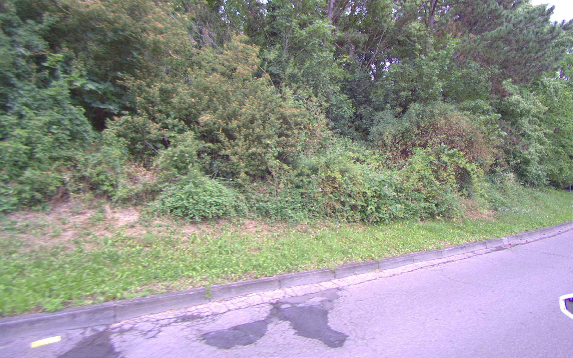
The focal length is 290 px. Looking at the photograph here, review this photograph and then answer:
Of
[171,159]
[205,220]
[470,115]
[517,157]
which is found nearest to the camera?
[205,220]

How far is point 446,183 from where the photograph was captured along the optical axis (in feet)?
28.2

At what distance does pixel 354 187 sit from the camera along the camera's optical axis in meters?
7.13

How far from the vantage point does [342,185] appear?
690 cm

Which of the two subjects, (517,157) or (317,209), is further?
(517,157)

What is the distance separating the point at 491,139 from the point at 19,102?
12208 mm

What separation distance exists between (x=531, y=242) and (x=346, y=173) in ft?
17.3

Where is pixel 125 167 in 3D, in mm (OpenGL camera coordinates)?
(-3235, 256, -5836)

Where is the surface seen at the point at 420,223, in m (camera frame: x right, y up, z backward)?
(3.36, -1.05, -7.51)

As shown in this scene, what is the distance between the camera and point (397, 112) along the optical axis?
11.6 m

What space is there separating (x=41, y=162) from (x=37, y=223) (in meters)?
1.02

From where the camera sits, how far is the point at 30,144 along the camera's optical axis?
4.76 meters

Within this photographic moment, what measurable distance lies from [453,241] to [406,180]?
1867mm

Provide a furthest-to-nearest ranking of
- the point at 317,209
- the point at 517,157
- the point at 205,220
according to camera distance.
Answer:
the point at 517,157, the point at 317,209, the point at 205,220

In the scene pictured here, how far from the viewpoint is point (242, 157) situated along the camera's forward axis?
6.31 metres

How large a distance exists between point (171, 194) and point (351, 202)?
4.12 meters

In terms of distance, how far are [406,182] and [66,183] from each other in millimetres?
7463

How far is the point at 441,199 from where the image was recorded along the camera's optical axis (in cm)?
893

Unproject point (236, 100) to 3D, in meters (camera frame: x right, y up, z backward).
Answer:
(-1.14, 1.69, -6.46)

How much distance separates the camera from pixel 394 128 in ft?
33.0

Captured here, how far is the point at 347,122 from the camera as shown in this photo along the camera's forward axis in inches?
541

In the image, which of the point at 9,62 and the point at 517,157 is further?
the point at 517,157

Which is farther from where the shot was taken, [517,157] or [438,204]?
[517,157]
